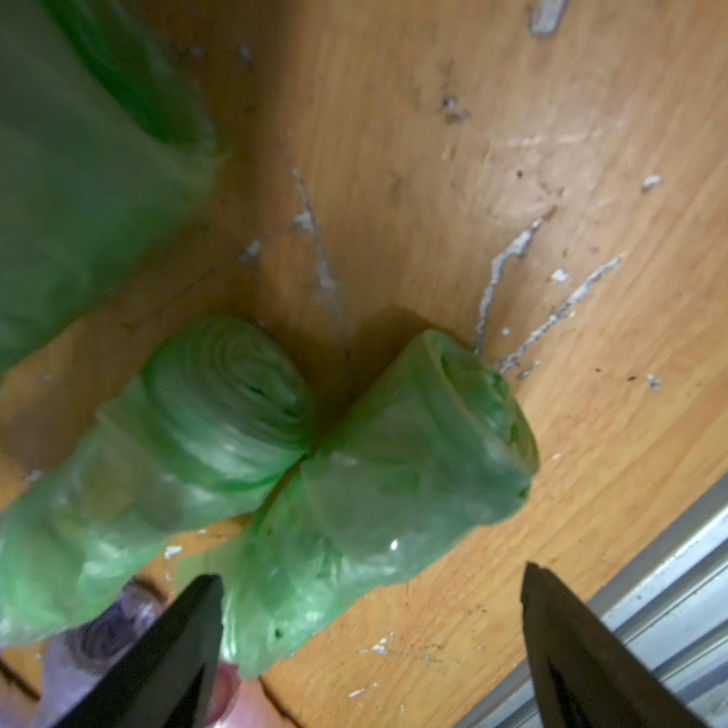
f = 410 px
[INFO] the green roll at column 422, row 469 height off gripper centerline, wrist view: Up by 3.9 cm
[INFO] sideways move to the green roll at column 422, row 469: Right by 1.0 cm
